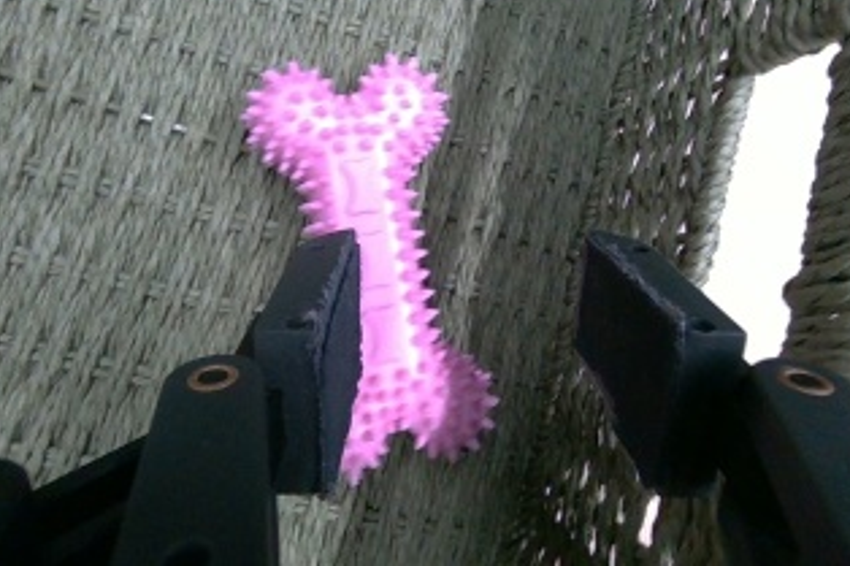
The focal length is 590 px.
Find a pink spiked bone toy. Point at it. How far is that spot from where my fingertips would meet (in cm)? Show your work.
Where the fingertips would meet: at (469, 280), depth ~ 11.4 cm
Pink spiked bone toy: at (345, 142), depth ~ 16.4 cm
Forward = object depth - fingertip depth = 16.4 - 11.4 = 5.0 cm
Right of the fingertips ~ -3.0 cm
Down from the fingertips ~ -3.5 cm
Distance = sqrt(forward**2 + right**2 + down**2) = sqrt(5.0**2 + (-3.0)**2 + (-3.5)**2) = 6.8 cm
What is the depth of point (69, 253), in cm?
17.4
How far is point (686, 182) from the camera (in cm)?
14.8
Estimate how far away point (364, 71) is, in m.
0.193
